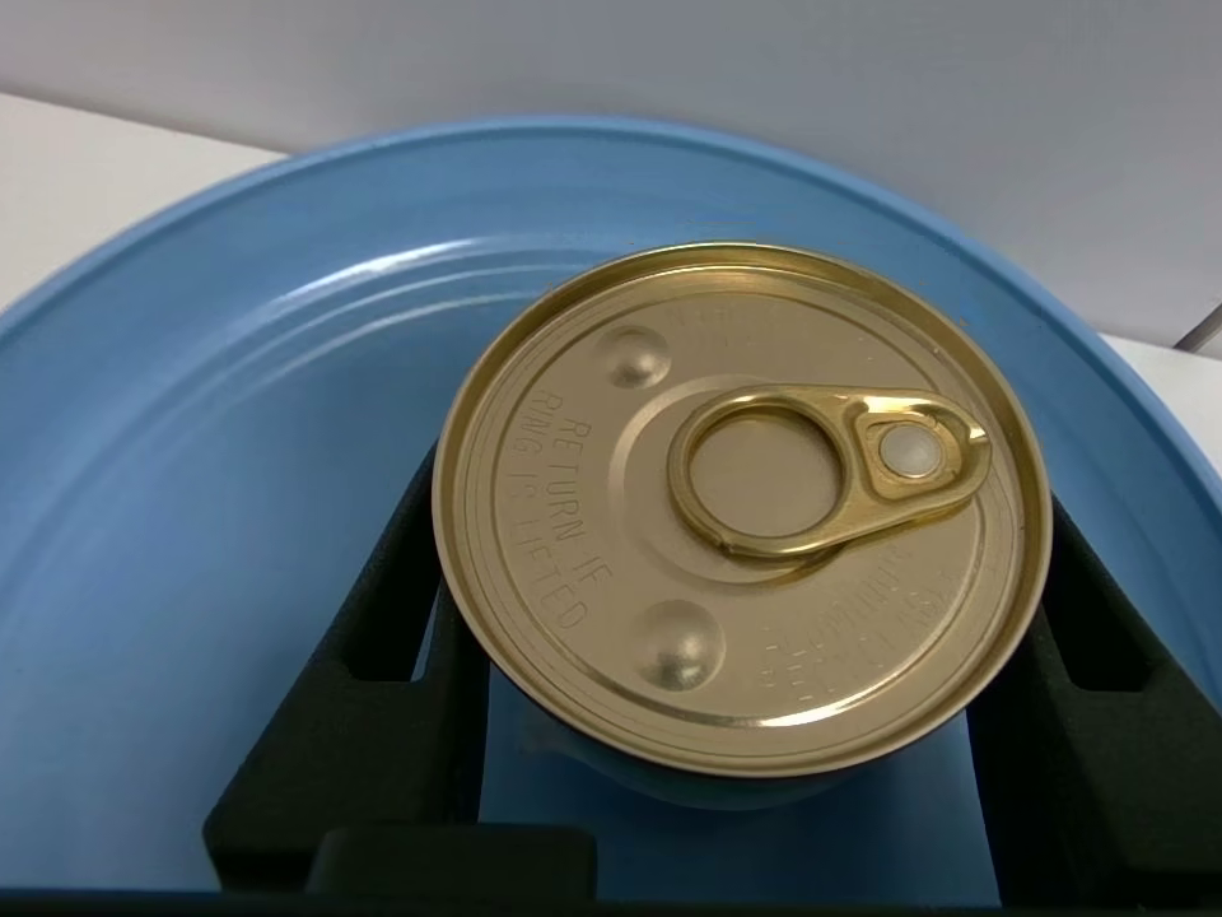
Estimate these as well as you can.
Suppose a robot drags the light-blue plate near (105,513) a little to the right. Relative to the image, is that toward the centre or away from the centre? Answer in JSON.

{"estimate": "toward the centre"}

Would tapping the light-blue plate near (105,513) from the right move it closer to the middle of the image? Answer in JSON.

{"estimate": "no"}

